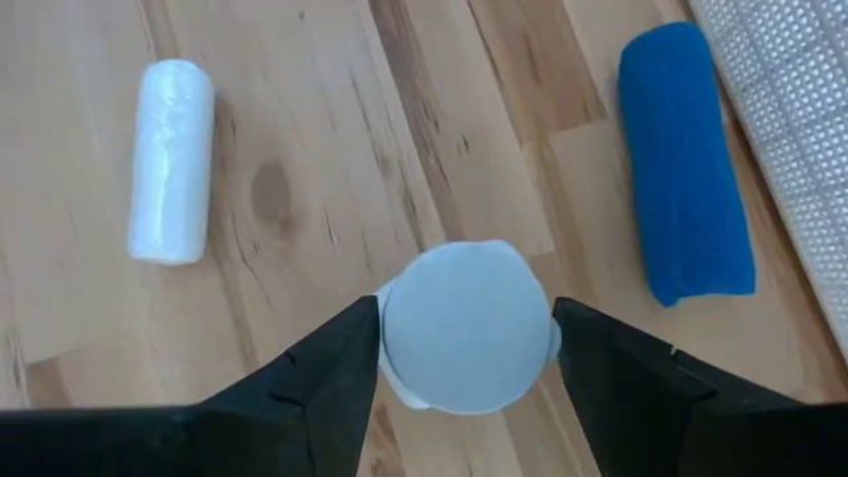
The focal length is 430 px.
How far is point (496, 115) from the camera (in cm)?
19.1
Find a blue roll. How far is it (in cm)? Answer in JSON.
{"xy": [683, 167], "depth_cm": 16.5}
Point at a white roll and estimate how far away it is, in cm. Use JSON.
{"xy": [174, 158], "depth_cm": 16.1}
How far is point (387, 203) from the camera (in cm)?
18.4
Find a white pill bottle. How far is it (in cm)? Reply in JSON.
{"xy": [463, 325], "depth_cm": 9.2}
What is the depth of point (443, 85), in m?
0.192
